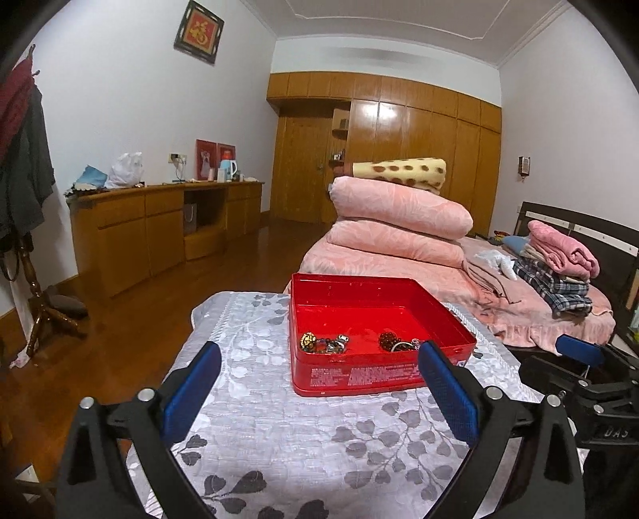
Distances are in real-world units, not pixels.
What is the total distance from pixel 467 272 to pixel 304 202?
3.299 meters

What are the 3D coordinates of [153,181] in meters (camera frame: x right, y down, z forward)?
(-1.417, -0.779, 1.643)

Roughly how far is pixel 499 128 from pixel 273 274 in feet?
12.325

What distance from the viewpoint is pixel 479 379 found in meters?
0.292

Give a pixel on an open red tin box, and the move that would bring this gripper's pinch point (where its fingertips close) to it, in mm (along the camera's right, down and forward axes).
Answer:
(360,377), offset (46, 85, 127)

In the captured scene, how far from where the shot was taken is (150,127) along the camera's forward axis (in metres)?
1.396

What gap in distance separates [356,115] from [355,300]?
10.878 feet

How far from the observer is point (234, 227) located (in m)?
2.351

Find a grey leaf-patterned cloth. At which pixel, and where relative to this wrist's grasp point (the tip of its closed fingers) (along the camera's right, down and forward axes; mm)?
(280,431), offset (-40, 127, 78)

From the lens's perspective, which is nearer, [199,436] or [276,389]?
[199,436]

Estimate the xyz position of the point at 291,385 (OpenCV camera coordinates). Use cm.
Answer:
(-3.4, 13.8, 27.6)

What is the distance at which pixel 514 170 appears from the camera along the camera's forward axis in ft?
7.309

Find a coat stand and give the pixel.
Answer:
(32, 282)

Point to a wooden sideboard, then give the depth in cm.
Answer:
(160, 224), 138.2 cm

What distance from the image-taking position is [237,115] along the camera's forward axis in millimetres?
2513

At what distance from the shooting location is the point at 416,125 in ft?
9.058

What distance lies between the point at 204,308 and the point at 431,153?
342.8 centimetres

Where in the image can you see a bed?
(419, 276)

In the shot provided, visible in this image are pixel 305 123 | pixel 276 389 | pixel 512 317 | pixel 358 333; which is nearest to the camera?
pixel 276 389

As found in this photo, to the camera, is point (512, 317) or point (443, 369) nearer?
point (443, 369)

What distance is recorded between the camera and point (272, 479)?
0.156m

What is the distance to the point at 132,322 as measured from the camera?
3.311ft
